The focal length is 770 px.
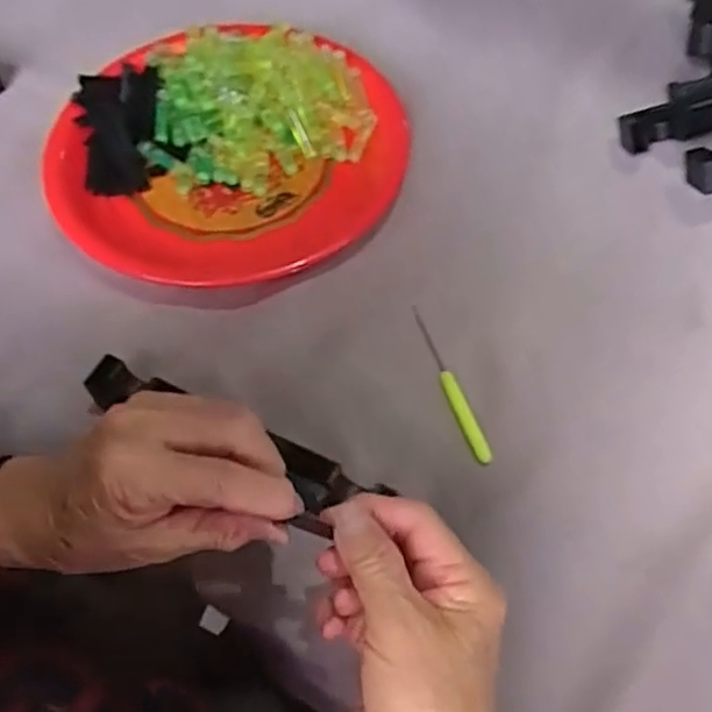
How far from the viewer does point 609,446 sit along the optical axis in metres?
0.460

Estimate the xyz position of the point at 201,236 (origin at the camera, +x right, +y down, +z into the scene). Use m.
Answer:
(-0.110, -0.085, 0.550)

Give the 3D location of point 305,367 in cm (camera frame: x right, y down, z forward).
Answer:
(-3.1, 0.7, 47.6)

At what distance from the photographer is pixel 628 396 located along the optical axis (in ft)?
1.552

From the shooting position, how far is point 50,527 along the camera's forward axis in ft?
1.043

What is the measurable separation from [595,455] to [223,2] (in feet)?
2.057

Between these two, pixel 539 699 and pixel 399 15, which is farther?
pixel 399 15

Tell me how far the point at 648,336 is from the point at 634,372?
29 mm

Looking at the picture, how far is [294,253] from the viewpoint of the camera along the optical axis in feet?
1.662

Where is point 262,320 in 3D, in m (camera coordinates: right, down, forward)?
(-0.061, -0.023, 0.501)

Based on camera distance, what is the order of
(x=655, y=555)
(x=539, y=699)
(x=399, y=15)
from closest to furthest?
1. (x=539, y=699)
2. (x=655, y=555)
3. (x=399, y=15)

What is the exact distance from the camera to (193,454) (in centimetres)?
31.1

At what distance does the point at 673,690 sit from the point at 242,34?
0.547 metres

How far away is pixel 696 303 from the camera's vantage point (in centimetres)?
50.8

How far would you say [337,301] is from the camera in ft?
1.674

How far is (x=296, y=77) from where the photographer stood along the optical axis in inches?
23.50

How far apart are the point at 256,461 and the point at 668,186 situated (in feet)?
1.320

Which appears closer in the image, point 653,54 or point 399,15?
point 653,54

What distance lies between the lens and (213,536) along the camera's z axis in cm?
32.4

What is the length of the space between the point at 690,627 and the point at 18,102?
580 mm

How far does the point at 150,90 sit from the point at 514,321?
12.85 inches

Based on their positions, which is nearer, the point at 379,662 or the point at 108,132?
the point at 379,662

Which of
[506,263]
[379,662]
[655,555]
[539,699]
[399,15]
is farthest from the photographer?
[399,15]
